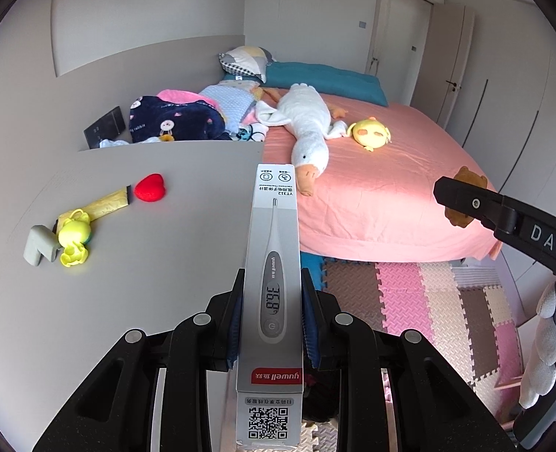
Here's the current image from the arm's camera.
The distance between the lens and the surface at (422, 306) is 94 cm.
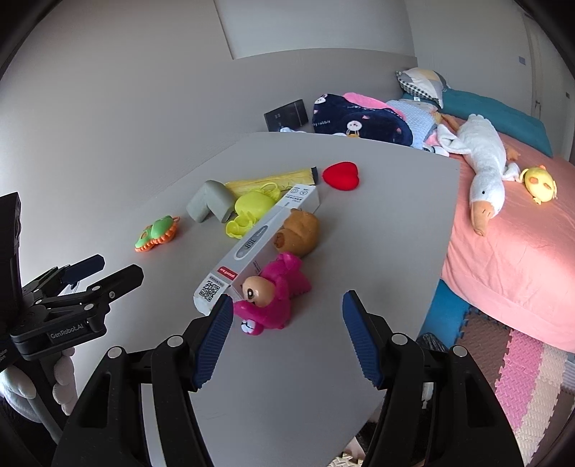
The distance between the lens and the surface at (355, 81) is 81 cm.
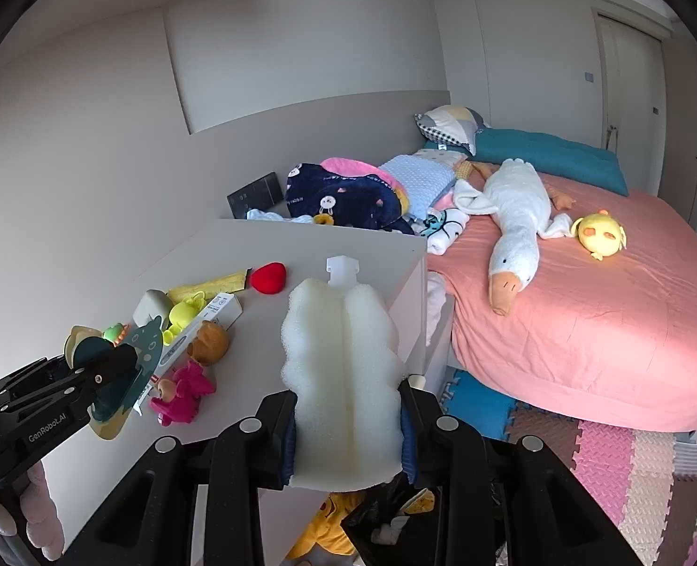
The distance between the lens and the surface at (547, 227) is 83 cm.
